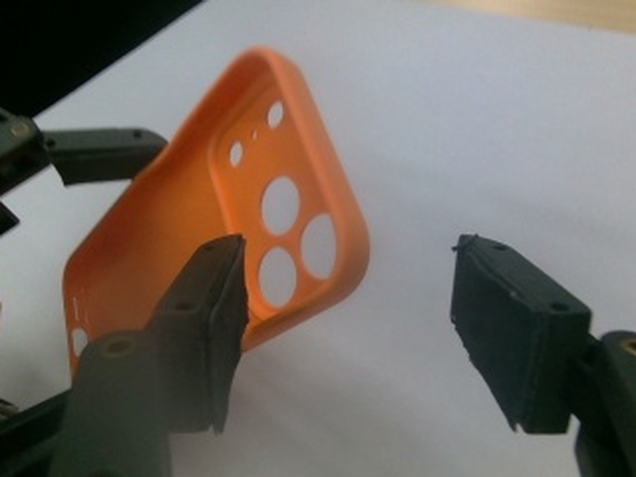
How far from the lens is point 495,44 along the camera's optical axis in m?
0.330

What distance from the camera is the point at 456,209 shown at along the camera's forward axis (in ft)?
0.813

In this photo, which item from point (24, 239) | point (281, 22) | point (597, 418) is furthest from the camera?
point (281, 22)

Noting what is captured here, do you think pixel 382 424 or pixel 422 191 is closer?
pixel 382 424

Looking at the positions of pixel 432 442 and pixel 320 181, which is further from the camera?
pixel 432 442

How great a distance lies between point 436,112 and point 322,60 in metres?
0.124

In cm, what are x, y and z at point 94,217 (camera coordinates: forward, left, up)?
(31.6, 16.6, 1.6)

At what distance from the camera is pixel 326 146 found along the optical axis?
10.9 cm

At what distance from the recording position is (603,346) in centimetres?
6.5

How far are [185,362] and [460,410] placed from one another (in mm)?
151

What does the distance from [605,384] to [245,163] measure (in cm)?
10.6

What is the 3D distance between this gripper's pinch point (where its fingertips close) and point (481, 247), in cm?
3.5

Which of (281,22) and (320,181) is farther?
(281,22)

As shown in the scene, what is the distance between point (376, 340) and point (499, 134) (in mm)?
158

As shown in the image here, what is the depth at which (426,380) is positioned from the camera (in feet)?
0.641

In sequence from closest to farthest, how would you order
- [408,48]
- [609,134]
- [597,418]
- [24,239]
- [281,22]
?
1. [597,418]
2. [609,134]
3. [24,239]
4. [408,48]
5. [281,22]

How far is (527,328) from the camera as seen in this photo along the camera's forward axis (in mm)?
71

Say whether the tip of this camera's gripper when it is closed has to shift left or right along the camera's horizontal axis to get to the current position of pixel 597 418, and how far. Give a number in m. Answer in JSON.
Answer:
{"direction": "right", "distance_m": 0.034}

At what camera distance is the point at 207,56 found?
0.422 meters

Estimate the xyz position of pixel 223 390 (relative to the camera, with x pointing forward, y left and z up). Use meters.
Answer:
(0.079, 0.017, -0.028)

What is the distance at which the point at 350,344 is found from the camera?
8.40 inches

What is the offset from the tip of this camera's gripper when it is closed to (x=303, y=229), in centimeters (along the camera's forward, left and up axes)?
(0.5, 1.1, 0.9)

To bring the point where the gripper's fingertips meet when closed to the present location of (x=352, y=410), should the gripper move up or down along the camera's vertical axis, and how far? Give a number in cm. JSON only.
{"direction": "down", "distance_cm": 7.1}

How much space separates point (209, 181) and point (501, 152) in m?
0.195

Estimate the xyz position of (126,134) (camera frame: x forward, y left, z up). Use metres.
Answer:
(0.149, 0.067, 0.037)

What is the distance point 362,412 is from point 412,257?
0.085 m

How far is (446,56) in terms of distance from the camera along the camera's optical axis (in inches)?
13.20
